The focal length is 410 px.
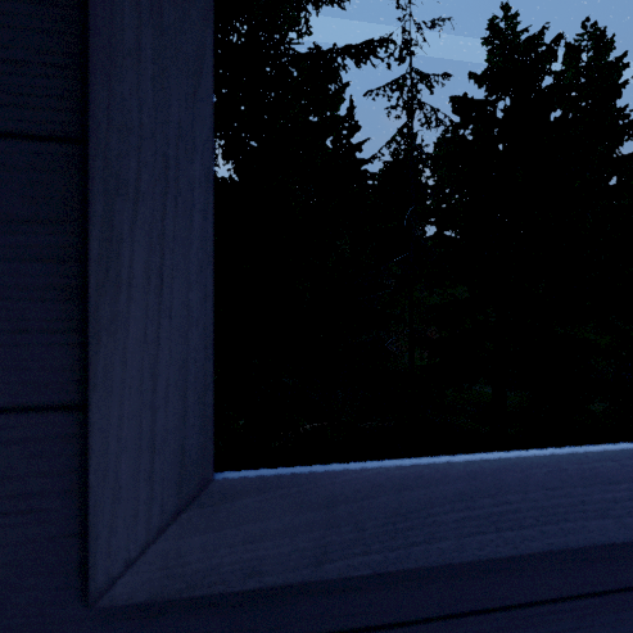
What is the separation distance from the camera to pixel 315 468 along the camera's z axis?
37cm

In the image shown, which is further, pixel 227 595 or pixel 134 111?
pixel 227 595

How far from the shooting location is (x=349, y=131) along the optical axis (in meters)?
37.6

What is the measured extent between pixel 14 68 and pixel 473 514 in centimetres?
55

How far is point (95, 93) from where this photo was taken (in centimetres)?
32

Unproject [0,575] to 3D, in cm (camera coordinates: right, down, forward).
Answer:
(-25, 21, 33)

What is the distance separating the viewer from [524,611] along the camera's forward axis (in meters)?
0.42

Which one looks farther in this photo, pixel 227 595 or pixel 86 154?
pixel 227 595

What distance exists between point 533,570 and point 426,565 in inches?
5.2

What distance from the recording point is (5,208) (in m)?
0.33

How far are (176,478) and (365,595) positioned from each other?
213 millimetres

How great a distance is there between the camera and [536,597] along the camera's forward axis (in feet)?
1.39

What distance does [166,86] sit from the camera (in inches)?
13.2

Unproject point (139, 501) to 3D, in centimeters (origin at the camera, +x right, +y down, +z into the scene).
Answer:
(-14, 15, 33)

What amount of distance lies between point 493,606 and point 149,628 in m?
0.33

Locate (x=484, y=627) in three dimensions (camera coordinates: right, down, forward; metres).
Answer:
(0.17, 0.31, 0.41)

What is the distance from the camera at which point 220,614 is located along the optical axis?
360mm

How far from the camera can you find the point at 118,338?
33 cm

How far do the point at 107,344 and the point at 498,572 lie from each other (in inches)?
17.0

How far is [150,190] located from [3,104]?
13 cm

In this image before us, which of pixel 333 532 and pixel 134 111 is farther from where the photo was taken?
pixel 333 532
